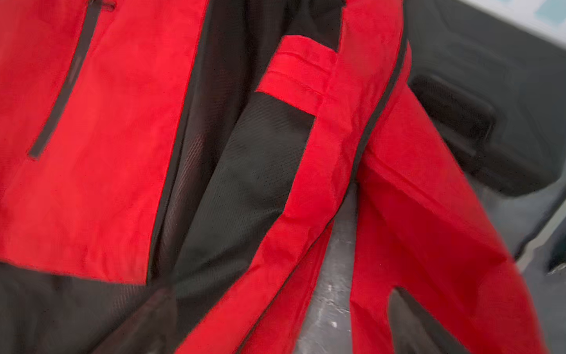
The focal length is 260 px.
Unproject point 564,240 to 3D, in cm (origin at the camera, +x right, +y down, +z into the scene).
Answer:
(30.1, 6.3, 28.6)

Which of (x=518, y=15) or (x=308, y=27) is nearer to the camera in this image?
(x=308, y=27)

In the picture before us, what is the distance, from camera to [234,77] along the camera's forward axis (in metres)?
0.248

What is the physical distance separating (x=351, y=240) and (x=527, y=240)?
0.193m

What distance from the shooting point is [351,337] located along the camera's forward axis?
0.852ft

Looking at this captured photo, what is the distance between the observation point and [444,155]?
0.853 ft

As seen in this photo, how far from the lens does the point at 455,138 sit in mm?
301

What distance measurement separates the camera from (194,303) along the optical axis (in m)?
0.217

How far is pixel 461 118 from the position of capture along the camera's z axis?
309 mm

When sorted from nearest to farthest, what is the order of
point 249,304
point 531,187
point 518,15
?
point 249,304
point 531,187
point 518,15

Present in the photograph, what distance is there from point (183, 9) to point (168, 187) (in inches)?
6.58

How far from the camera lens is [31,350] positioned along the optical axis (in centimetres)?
23.5

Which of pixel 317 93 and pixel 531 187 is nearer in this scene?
pixel 317 93

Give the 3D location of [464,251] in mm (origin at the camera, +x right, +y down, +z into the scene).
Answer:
(162, 61, 240)

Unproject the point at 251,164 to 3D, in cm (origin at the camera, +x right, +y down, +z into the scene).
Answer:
(-2.9, -1.1, 23.6)

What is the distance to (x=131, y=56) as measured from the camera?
0.836ft

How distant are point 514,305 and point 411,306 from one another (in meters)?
0.209

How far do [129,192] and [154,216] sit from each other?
3.2 centimetres

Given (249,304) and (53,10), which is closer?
(249,304)

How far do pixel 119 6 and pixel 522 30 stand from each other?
0.485 meters

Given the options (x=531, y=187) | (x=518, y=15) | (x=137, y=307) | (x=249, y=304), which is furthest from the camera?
(x=518, y=15)

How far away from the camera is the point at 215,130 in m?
0.241

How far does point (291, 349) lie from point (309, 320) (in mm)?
29
